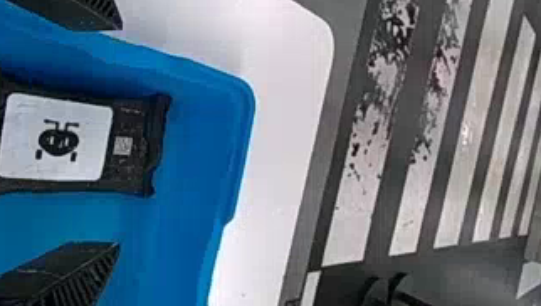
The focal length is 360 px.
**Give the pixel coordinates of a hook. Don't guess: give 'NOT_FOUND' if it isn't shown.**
NOT_FOUND

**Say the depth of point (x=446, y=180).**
I'd estimate 2.9 m.

